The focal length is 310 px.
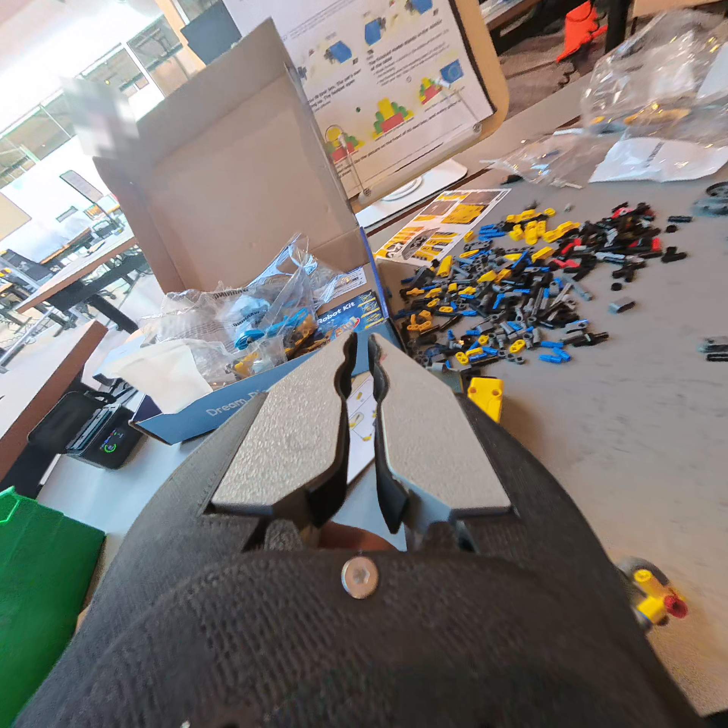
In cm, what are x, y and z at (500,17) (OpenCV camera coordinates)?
(57.8, -147.0, 129.6)

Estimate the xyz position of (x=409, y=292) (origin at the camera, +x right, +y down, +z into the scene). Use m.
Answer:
(0.058, -0.091, 0.387)

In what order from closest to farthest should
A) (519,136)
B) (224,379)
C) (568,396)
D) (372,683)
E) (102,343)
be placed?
(372,683)
(568,396)
(224,379)
(519,136)
(102,343)

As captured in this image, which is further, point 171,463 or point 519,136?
point 519,136

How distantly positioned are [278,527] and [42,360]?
899mm

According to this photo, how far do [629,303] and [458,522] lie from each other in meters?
0.288

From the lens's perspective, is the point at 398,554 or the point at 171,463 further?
the point at 171,463

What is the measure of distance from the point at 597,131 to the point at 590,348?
360mm

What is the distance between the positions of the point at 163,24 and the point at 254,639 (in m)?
7.635

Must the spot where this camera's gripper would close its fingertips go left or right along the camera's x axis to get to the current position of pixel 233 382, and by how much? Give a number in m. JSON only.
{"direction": "left", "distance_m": 0.141}

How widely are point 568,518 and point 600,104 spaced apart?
56.8cm

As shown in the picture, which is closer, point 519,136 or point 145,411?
point 145,411

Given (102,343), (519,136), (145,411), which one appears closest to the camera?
(145,411)

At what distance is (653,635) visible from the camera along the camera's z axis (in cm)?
14.5

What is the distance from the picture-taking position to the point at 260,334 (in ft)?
1.212

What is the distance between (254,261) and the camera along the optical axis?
0.486 meters

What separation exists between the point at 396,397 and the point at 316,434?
27 mm

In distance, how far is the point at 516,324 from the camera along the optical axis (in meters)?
0.289

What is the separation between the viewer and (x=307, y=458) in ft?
0.244

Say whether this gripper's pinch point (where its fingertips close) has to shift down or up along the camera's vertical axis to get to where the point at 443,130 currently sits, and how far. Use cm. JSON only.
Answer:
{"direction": "up", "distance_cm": 34.4}

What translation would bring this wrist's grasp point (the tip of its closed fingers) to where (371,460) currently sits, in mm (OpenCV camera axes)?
(6, 98, 110)

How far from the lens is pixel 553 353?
0.850 ft

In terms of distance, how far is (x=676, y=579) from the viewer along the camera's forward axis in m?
0.153

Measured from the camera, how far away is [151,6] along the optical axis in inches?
175.14

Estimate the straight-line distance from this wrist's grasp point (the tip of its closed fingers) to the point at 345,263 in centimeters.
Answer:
35.4

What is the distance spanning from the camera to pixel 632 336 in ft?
0.790

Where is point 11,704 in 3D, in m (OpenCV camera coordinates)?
(-0.257, 0.248, 0.223)
